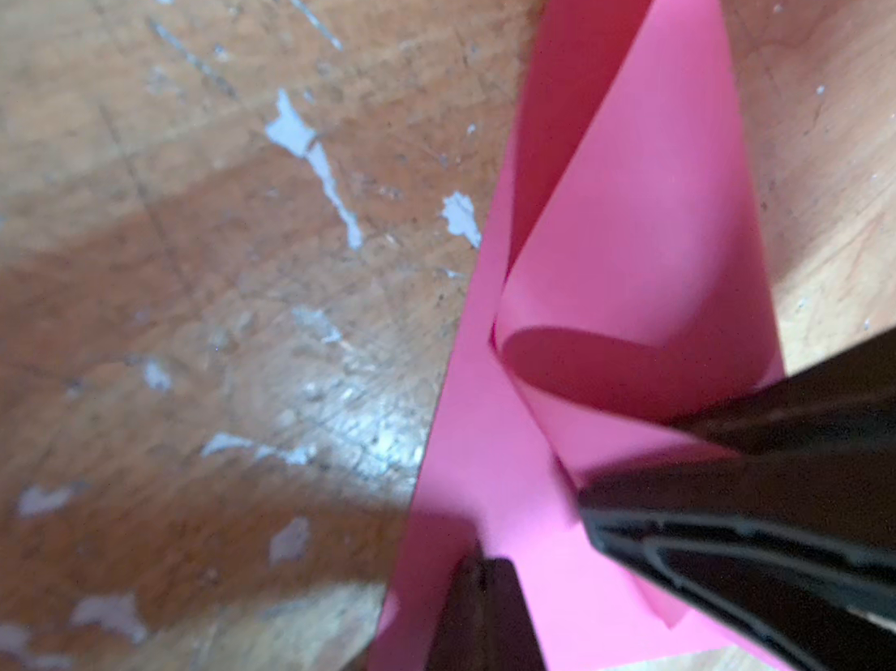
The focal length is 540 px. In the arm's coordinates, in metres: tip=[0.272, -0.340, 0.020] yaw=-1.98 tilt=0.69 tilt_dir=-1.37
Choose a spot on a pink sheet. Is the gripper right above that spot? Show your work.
Pink sheet: pixel (558, 335)
Going straight down, the gripper lands at: (466, 575)
Error right in the image: about 0.017 m
Error up in the image: about 0.040 m
Image right, in the arm's axes = (cos(yaw), sin(yaw)) = (cos(-1.98), sin(-1.98)) = (-0.398, -0.917)
Image up, in the arm's axes = (-sin(yaw), cos(yaw)) = (0.917, -0.398)
Move = error right * image right + error up * image up = 0.017 * (-0.398, -0.917) + 0.040 * (0.917, -0.398) = (0.030, -0.032) m
Target = tip + move = (0.272, -0.340) + (0.030, -0.032) = (0.302, -0.372) m
Distance to move = sqrt(0.030^2 + (-0.032)^2) = 0.044 m
Lined up (within 0.02 m)? 0.044 >= 0.02, so no
